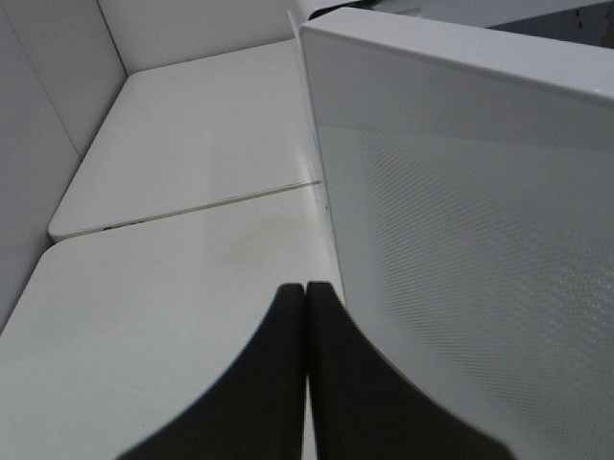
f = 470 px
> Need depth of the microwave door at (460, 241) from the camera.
around 21.8 centimeters
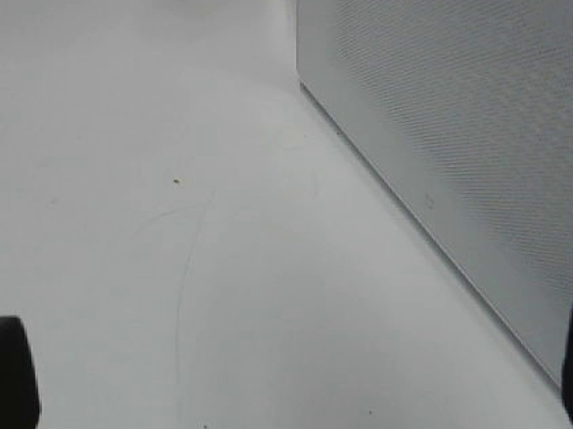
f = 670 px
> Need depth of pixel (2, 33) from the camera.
around 61.3 centimeters
